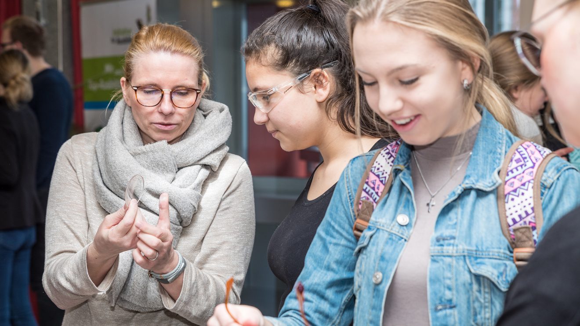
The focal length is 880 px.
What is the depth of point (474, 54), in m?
1.328
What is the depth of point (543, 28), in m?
1.143
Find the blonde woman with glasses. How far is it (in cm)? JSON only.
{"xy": [158, 214], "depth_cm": 172.2}
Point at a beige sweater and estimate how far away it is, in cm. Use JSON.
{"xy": [197, 244], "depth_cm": 174.5}
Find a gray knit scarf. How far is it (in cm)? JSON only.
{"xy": [159, 179], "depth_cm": 175.1}
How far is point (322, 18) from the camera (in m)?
1.679
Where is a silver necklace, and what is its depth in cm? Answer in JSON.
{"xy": [425, 182], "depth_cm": 136.6}
